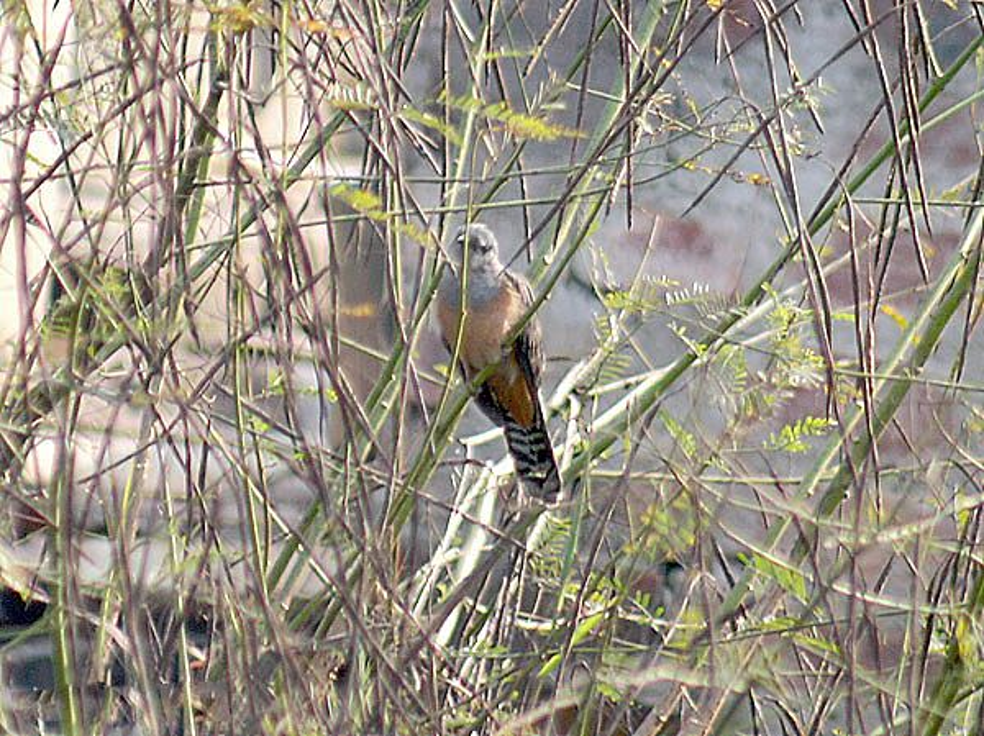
How much is the distance from the bird at (x=489, y=345) to the spot at (x=661, y=345) (m)? Use a full sentence.
=> The distance of the bird at (x=489, y=345) from the spot at (x=661, y=345) is about 0.13 m.
Estimate the camera's range to the bird at (x=489, y=345). Give it in m. Use a full sentence.
=> The bird at (x=489, y=345) is at a depth of 1.74 m.
Where along the depth axis is the spot at (x=622, y=249), counting from the camera (m)? Use a full sentence.
=> From the lens, the spot at (x=622, y=249) is about 1.66 m away.
